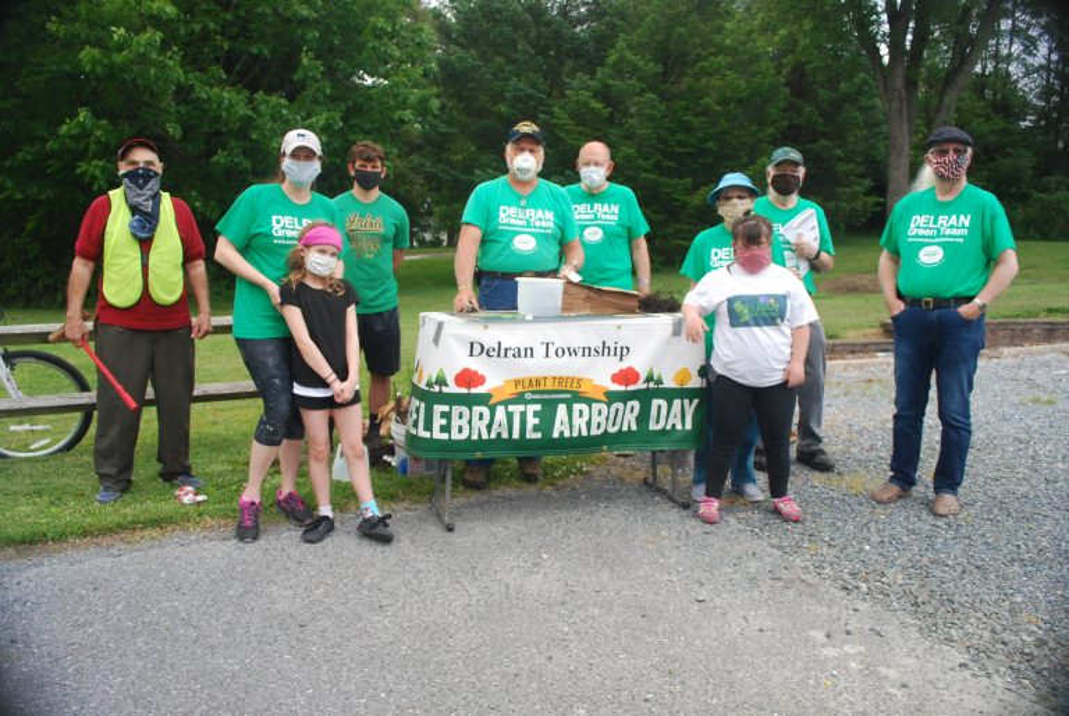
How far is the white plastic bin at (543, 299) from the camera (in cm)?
510.9
